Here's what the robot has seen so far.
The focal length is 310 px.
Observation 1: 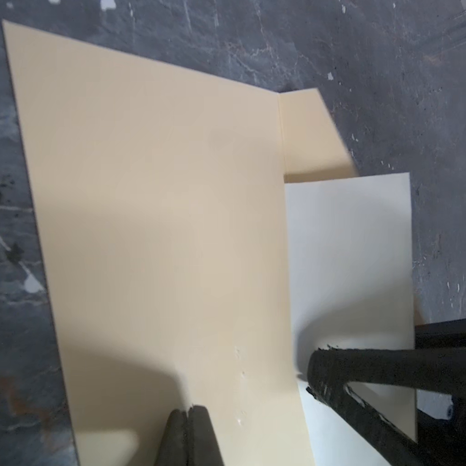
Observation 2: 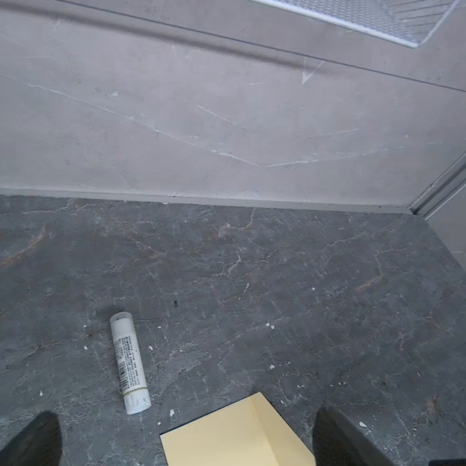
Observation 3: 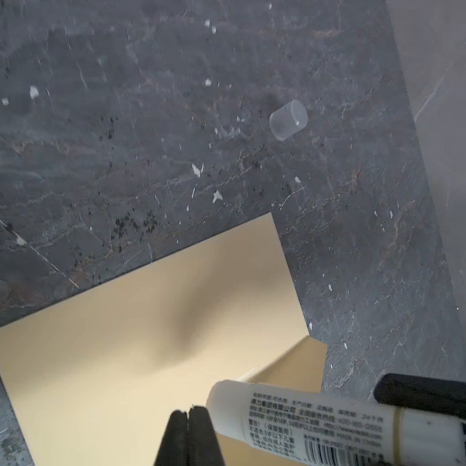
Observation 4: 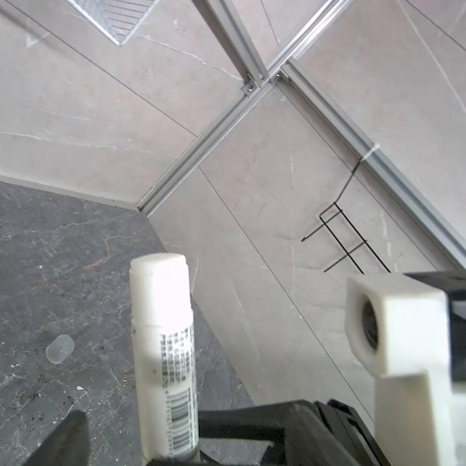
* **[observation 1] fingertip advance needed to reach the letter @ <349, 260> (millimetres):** 56
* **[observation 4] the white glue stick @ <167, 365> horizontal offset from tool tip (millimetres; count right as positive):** -7
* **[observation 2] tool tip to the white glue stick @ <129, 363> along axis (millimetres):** 177
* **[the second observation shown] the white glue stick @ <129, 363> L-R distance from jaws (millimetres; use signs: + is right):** -58
